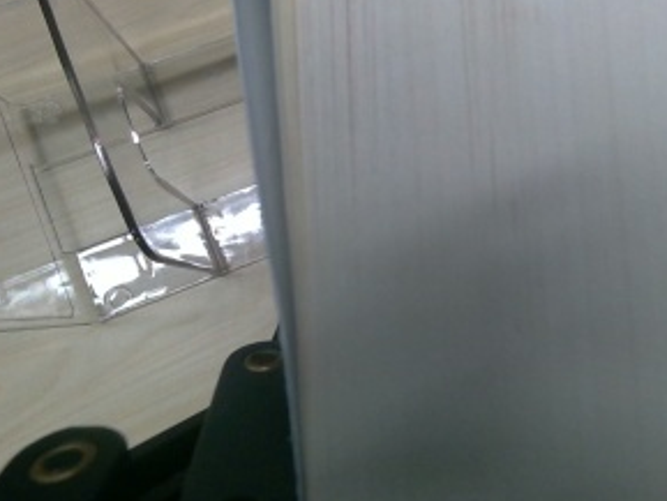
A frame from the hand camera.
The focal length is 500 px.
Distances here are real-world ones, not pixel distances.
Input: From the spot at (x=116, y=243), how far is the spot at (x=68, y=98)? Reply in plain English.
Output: Just about 9.6 cm.
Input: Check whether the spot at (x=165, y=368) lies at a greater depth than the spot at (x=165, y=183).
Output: Yes.
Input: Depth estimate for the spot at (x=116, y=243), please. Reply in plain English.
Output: 31.6 cm from the camera.
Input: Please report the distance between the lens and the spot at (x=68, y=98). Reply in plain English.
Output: Maybe 32.5 cm.
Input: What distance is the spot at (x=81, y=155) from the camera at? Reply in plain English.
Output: Close to 32.2 cm.
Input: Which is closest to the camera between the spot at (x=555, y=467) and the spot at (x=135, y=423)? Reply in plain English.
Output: The spot at (x=555, y=467) is closest.
